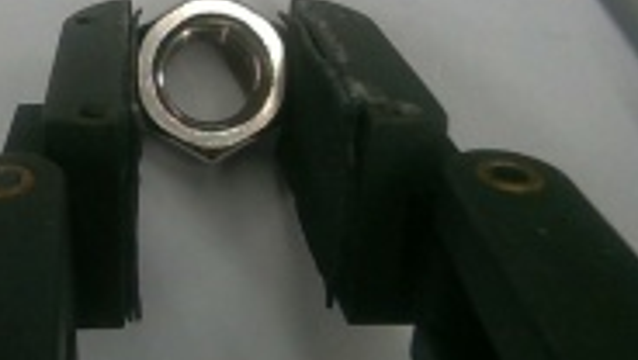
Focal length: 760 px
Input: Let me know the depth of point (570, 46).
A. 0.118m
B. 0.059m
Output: A
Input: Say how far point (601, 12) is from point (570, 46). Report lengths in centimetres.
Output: 0.7cm
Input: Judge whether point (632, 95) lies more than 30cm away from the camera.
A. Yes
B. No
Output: B
